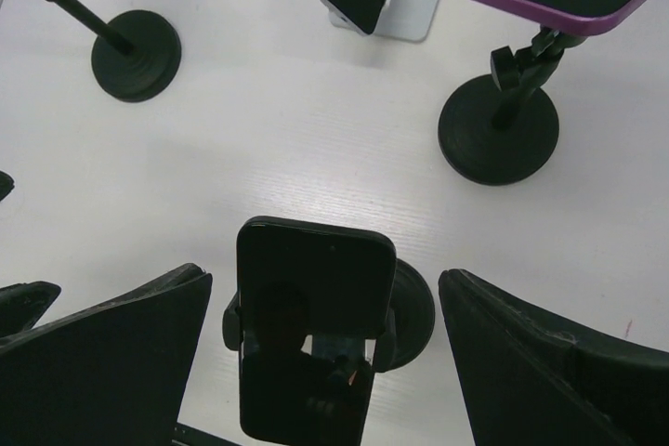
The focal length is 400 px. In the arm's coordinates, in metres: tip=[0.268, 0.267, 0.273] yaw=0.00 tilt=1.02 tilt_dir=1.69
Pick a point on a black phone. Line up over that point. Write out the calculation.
Black phone: pixel (314, 268)
Going straight down, the gripper lands at: (336, 271)
Error right in the image ≈ -0.010 m
Error up in the image ≈ 0.001 m
Image right, in the arm's axes = (cos(yaw), sin(yaw)) = (cos(0.00), sin(0.00)) = (1.000, 0.000)
Image up, in the arm's axes = (-sin(yaw), cos(yaw)) = (0.000, 1.000)
Move = error right * image right + error up * image up = -0.010 * (1.000, 0.000) + 0.001 * (0.000, 1.000) = (-0.010, 0.001) m
Target = tip + move = (0.268, 0.267) + (-0.010, 0.001) = (0.258, 0.268) m
Distance to move = sqrt((-0.010)^2 + 0.001^2) = 0.010 m
Lined up already (within 0.02 m)? 0.010 < 0.02, so yes
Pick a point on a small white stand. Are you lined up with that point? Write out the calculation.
Small white stand: pixel (415, 19)
Going straight down, the gripper lands at: (336, 271)
Error right in the image ≈ 0.046 m
Error up in the image ≈ 0.267 m
Image right, in the arm's axes = (cos(yaw), sin(yaw)) = (cos(0.00), sin(0.00)) = (1.000, 0.000)
Image up, in the arm's axes = (-sin(yaw), cos(yaw)) = (0.000, 1.000)
Move = error right * image right + error up * image up = 0.046 * (1.000, 0.000) + 0.267 * (0.000, 1.000) = (0.046, 0.267) m
Target = tip + move = (0.268, 0.267) + (0.046, 0.267) = (0.314, 0.534) m
Distance to move = sqrt(0.046^2 + 0.267^2) = 0.271 m
Lined up (within 0.02 m)? 0.271 >= 0.02, so no
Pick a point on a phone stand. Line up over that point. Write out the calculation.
Phone stand: pixel (137, 50)
Going straight down, the gripper lands at: (336, 271)
Error right in the image ≈ -0.273 m
Error up in the image ≈ 0.256 m
Image right, in the arm's axes = (cos(yaw), sin(yaw)) = (cos(0.00), sin(0.00)) = (1.000, 0.000)
Image up, in the arm's axes = (-sin(yaw), cos(yaw)) = (0.000, 1.000)
Move = error right * image right + error up * image up = -0.273 * (1.000, 0.000) + 0.256 * (0.000, 1.000) = (-0.273, 0.256) m
Target = tip + move = (0.268, 0.267) + (-0.273, 0.256) = (-0.005, 0.523) m
Distance to move = sqrt((-0.273)^2 + 0.256^2) = 0.374 m
Lined up already (within 0.02 m)? 0.374 >= 0.02, so no
